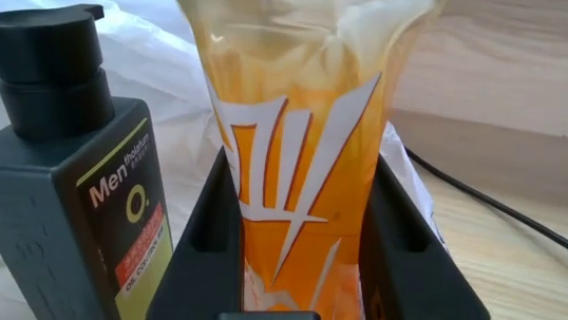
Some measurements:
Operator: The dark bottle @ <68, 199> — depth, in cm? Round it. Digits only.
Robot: 9
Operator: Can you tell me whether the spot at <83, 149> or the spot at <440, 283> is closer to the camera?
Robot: spot at <440, 283>
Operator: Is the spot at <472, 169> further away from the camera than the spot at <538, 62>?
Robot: no
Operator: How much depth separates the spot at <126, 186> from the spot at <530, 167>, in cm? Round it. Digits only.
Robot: 14
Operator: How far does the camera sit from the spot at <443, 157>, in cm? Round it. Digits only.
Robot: 26
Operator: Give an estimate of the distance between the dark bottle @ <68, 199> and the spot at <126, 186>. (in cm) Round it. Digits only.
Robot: 3
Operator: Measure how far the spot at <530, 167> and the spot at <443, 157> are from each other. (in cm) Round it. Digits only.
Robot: 6
